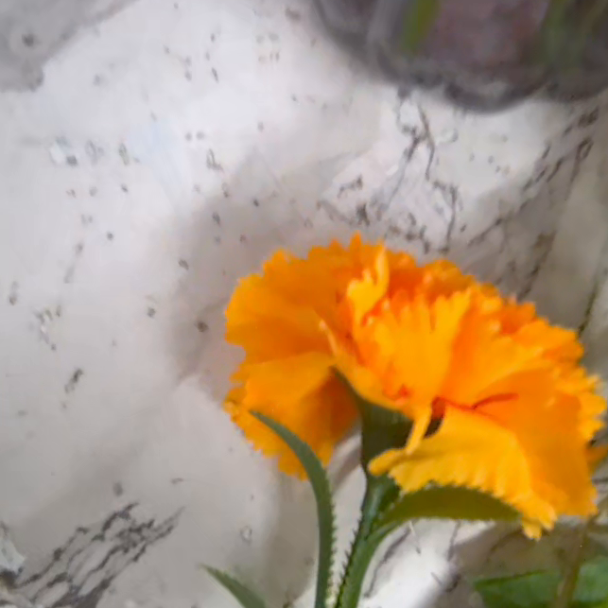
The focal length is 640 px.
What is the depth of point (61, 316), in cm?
14.8
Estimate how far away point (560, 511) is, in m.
0.11
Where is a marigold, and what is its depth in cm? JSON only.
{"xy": [413, 370], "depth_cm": 10.7}
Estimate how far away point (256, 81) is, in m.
0.15
